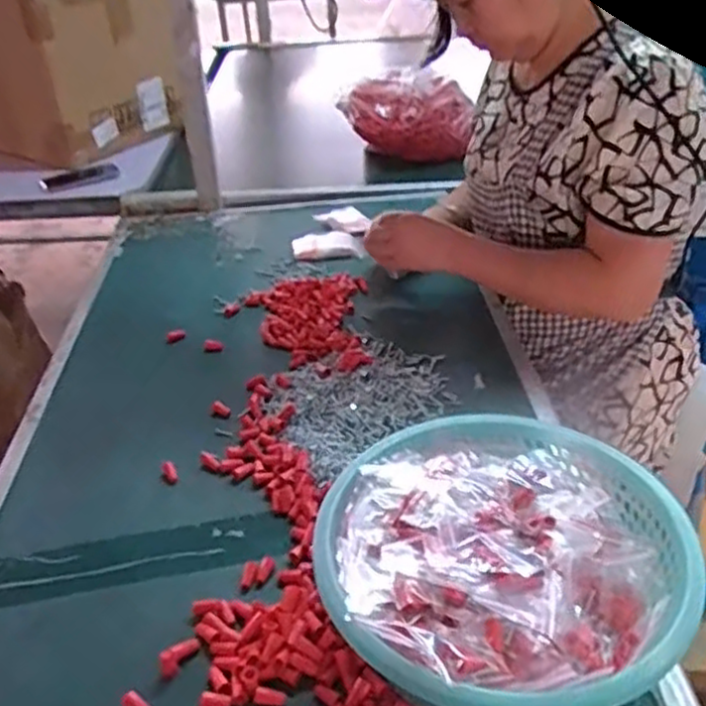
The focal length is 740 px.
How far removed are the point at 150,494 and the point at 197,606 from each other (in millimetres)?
165

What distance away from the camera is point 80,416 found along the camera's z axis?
851mm

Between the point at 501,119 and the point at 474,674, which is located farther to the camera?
the point at 501,119

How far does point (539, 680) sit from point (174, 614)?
30.4 cm

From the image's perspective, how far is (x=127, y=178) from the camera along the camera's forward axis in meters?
1.575

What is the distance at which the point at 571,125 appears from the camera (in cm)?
88.1

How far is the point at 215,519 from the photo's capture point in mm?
713

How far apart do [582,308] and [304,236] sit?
0.494m

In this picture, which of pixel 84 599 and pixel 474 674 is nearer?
pixel 474 674

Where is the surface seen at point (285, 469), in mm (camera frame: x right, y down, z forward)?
(-68, 117, 745)

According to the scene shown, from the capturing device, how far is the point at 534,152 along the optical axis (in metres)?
0.928

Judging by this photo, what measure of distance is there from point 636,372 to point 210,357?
0.563 m

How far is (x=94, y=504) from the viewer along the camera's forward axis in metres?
0.727

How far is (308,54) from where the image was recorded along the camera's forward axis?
8.664 feet

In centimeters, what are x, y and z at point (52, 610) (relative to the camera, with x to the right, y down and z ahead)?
(-25.6, 21.9, 62.9)

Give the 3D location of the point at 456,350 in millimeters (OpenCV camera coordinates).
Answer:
(132, -3, 941)

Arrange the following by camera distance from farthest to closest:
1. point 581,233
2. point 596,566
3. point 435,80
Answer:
1. point 435,80
2. point 581,233
3. point 596,566

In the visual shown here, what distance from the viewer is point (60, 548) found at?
0.688m

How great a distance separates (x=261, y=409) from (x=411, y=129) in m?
0.832

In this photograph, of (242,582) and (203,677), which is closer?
(203,677)

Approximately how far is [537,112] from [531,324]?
0.912 feet

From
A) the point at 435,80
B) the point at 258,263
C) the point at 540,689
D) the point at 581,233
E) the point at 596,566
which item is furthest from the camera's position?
the point at 435,80

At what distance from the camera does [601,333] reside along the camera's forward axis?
3.259 feet
